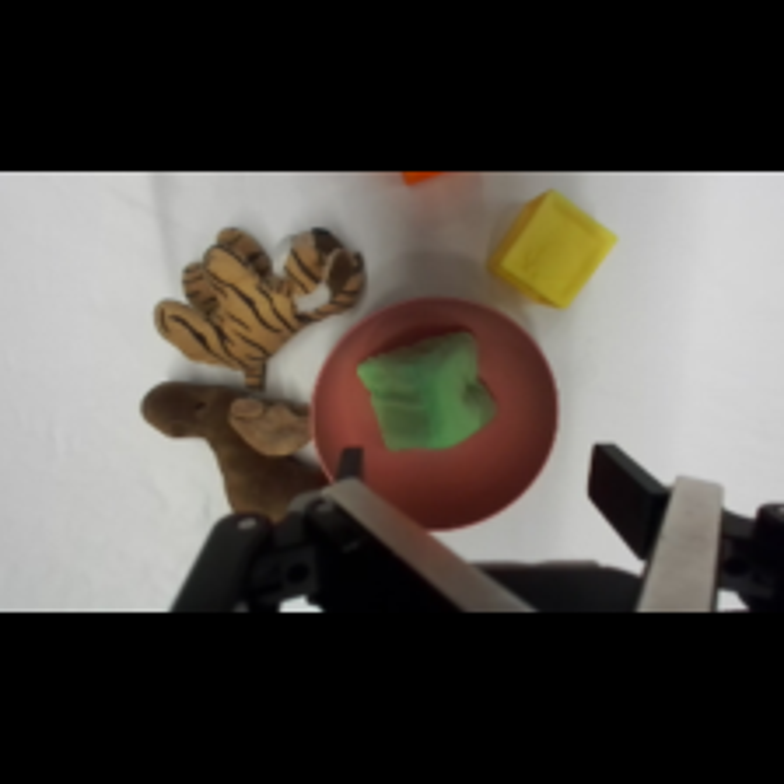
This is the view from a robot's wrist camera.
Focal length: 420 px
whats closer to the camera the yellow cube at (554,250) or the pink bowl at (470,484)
Going with the yellow cube.

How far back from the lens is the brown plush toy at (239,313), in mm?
Depth: 280 millimetres.

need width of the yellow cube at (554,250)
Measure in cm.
5.9 centimetres wide.

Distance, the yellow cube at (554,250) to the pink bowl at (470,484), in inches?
Approximately 7.4 inches.

